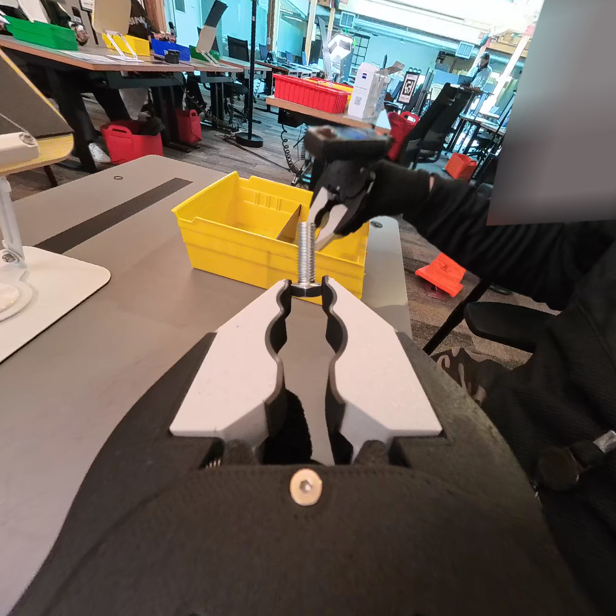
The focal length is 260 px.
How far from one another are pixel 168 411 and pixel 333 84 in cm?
249.1

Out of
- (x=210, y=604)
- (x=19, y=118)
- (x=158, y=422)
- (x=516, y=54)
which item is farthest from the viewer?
(x=516, y=54)

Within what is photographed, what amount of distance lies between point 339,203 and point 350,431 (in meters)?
0.41

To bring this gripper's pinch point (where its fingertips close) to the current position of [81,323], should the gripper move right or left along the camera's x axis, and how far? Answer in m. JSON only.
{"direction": "left", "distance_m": 0.286}

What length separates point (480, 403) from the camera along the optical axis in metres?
0.34

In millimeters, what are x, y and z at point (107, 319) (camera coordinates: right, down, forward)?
(-261, 15, 338)

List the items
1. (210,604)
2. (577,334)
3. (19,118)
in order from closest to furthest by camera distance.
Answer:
1. (210,604)
2. (577,334)
3. (19,118)

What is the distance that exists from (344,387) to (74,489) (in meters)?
0.28

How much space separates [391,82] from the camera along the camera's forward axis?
3.63 metres

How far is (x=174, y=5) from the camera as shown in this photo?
4.50m

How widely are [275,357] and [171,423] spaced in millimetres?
34

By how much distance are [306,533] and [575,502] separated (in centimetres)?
28.0

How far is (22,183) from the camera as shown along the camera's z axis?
1.82m

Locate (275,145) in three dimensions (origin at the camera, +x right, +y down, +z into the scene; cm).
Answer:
(-46.5, -234.0, 373.0)

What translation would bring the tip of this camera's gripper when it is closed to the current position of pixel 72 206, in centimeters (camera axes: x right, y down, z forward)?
(-46.0, -18.4, 35.3)

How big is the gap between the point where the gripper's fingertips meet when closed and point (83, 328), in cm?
33.0

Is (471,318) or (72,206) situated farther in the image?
(72,206)

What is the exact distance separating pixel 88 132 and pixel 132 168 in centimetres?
211.2

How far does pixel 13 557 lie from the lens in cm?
18.4

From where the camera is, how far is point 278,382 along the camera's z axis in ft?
0.24

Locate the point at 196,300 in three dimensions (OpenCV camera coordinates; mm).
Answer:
(-168, -11, 389)

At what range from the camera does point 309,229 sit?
0.12 meters

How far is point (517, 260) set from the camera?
1.262 ft

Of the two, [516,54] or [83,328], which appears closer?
[83,328]

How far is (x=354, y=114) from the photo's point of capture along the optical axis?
1598 millimetres

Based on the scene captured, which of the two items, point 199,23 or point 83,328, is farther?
point 199,23

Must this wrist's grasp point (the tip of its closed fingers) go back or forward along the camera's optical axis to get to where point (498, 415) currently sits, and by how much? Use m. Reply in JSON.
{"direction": "forward", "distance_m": 0.144}
